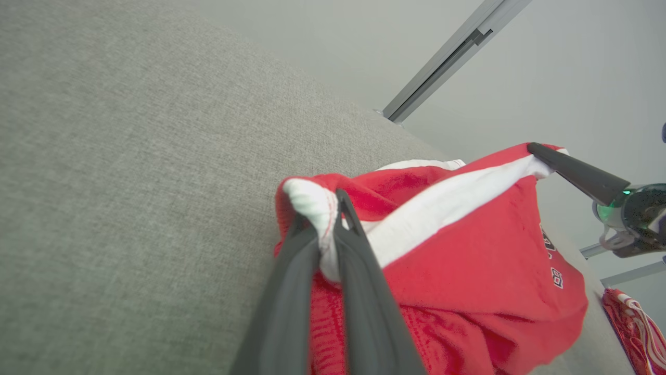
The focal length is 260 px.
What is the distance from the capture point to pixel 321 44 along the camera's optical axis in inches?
20.69

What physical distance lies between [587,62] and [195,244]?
77.1cm

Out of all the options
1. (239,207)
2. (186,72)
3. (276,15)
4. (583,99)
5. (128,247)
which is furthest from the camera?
(583,99)

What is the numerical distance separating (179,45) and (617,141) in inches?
38.63

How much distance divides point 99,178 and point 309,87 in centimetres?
19.9

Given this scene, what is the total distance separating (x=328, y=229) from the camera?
81mm

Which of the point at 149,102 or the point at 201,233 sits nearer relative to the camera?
the point at 201,233

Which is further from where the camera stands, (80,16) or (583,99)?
(583,99)

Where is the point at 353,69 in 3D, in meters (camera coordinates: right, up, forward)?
(0.043, 0.245, 0.561)

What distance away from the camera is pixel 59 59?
12.8 centimetres

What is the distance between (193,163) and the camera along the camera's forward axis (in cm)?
13.6

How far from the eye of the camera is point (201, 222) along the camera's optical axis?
12.0 cm

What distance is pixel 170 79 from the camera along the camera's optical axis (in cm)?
16.2

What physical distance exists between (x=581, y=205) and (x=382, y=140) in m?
0.948

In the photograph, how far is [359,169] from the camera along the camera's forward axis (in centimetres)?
21.1

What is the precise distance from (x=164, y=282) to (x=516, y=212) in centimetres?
25.6

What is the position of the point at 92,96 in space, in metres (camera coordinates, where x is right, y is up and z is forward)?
(-0.126, 0.044, 0.127)

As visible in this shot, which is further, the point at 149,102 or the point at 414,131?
the point at 414,131

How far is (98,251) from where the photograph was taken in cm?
9.4

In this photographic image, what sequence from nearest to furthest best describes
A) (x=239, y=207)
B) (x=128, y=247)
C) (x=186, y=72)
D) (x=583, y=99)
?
(x=128, y=247)
(x=239, y=207)
(x=186, y=72)
(x=583, y=99)

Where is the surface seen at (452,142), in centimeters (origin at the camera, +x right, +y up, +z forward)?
(32.5, 10.2, 69.4)

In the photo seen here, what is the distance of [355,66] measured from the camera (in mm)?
557

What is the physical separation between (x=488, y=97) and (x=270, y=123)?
0.593 metres
